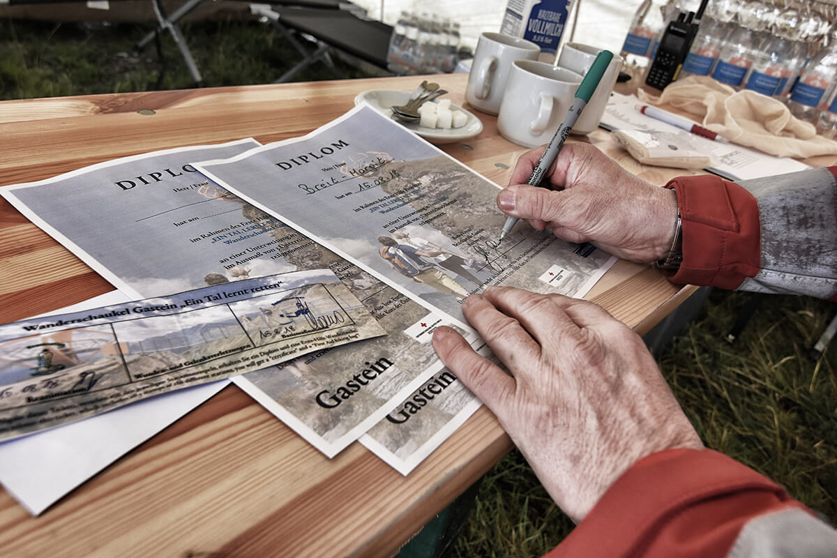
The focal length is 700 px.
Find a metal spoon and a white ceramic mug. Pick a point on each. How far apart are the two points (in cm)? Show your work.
Metal spoon: at (415, 106), depth ≈ 78.8 cm
White ceramic mug: at (604, 87), depth ≈ 83.2 cm
Gap in the image plane ≈ 22.8 cm
Depth gap = 83.2 - 78.8 = 4.4 cm
Total distance = √(gap in the image plane² + depth gap²) = √(22.8² + 4.4²) = 23.2 cm
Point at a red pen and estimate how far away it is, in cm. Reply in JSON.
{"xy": [679, 123], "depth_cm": 99.2}
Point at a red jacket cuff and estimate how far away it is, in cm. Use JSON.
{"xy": [716, 231], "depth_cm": 62.1}
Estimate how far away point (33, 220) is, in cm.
52.6
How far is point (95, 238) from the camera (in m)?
0.519
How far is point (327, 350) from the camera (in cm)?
47.5
